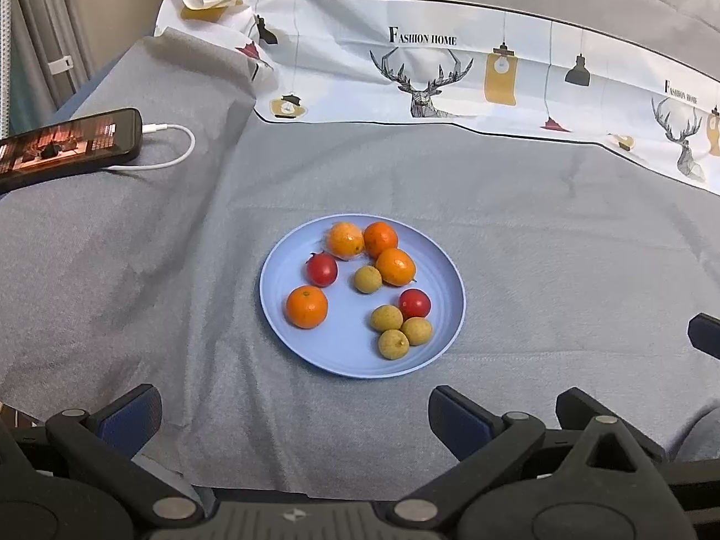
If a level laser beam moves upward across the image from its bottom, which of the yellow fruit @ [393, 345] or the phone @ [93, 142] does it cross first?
the yellow fruit
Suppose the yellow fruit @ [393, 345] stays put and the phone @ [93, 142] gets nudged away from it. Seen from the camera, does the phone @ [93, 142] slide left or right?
left
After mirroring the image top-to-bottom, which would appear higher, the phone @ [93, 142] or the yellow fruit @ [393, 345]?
the yellow fruit
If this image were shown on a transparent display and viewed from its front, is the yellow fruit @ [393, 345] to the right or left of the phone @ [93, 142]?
right
